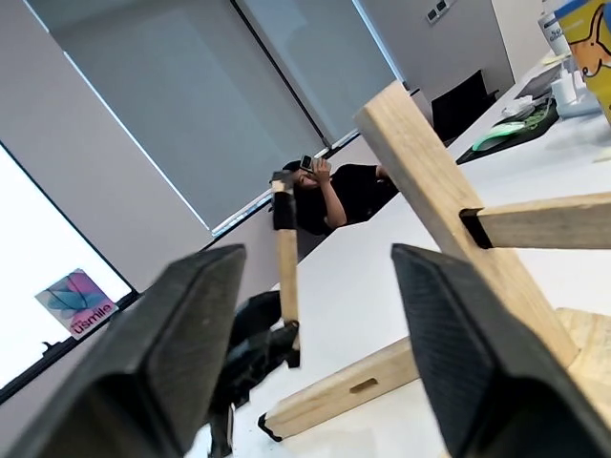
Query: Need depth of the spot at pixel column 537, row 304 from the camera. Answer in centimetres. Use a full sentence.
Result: The depth of the spot at pixel column 537, row 304 is 18.5 cm.
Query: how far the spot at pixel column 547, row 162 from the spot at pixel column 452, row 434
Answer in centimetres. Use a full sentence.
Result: The segment joining the spot at pixel column 547, row 162 and the spot at pixel column 452, row 434 has a length of 59.8 cm.
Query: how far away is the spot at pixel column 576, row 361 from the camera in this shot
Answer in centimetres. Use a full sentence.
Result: From the viewpoint of this photo, the spot at pixel column 576, row 361 is 18.6 cm away.
